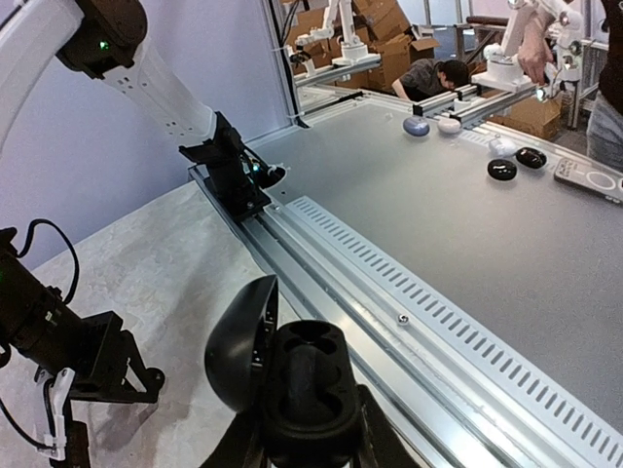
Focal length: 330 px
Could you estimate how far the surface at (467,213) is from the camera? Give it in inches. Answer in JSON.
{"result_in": 16.3}
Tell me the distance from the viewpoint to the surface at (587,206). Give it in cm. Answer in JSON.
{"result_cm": 36.5}
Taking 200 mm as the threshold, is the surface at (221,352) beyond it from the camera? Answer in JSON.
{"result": false}
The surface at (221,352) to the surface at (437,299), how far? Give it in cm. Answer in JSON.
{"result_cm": 29.7}
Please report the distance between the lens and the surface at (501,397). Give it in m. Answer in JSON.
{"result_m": 0.221}
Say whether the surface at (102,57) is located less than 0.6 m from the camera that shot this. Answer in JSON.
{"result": true}
